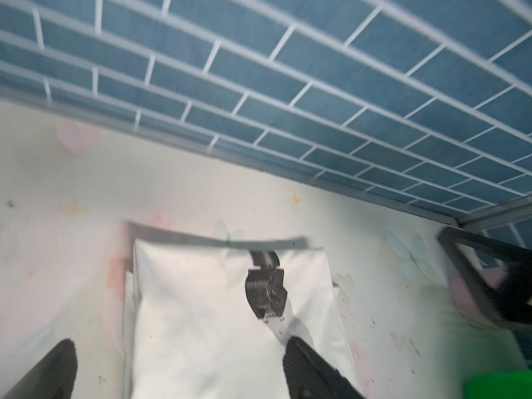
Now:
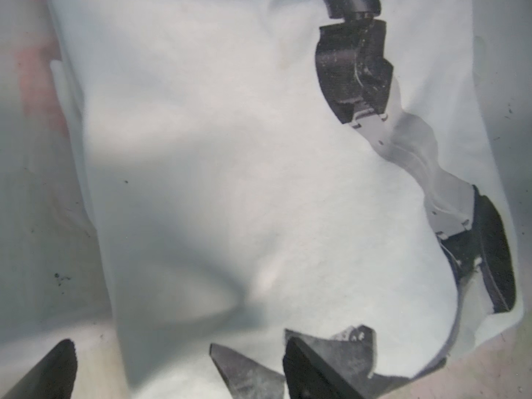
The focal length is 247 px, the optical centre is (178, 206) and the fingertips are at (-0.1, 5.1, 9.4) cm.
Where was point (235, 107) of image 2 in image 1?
[202, 303]
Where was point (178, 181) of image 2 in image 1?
[170, 338]
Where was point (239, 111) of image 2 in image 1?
[205, 306]
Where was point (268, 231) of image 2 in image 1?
[211, 374]
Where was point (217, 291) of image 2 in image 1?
out of view
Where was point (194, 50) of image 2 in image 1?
[188, 274]
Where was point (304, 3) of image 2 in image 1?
[242, 256]
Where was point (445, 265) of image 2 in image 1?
out of view
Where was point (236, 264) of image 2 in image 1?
[192, 390]
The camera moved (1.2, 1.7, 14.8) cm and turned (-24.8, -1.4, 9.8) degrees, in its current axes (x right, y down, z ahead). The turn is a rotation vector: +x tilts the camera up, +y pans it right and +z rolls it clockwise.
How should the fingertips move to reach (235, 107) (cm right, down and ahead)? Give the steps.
Same point in image 1: (202, 303)
Lens distortion: small, but non-square pixels can throw off triangulation
Depth by eye ≈ 11.9 cm
Right of the camera ≈ 2.8 cm
Down from the camera ≈ -4.4 cm
Offset = (right, down, depth) - fingertips = (2.8, -4.4, 11.9) - (-0.1, 5.1, 9.4) = (2.9, -9.5, 2.5) cm
Between the fingers? no
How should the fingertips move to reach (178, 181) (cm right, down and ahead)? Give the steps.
Same point in image 1: (170, 338)
Lens distortion: small, but non-square pixels can throw off triangulation
Depth by eye ≈ 11.4 cm
Right of the camera = (x - centre x) * depth / focal length = (178 - 178) * 11.4 / 247 = 0.0 cm
Down from the camera = (y - centre y) * depth / focal length = (181 - 206) * 11.4 / 247 = -1.2 cm
Offset = (right, down, depth) - fingertips = (0.0, -1.2, 11.4) - (-0.1, 5.1, 9.4) = (0.1, -6.3, 2.0) cm
Between the fingers? no
